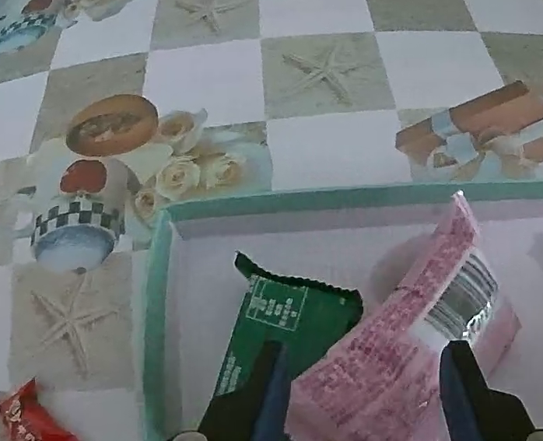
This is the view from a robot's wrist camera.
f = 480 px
Which has more distance from the camera: pixel 357,15 or pixel 320,166?
Pixel 357,15.
How far off is pixel 47,120 from whoever took this picture? A rough figure will do.
25 cm from the camera.
I'd like the distance from the camera to pixel 169,151. A rough figure will do.
Its depth is about 23 cm.
Which is further off, pixel 340,292 or pixel 92,85?
Farther: pixel 92,85
Depth estimate for pixel 336,31, please. A rough figure will do.
It's 26 cm away.
What is the distance between pixel 47,120 and pixel 336,31, measured point to point? A rough figure will do.
17 cm or so.
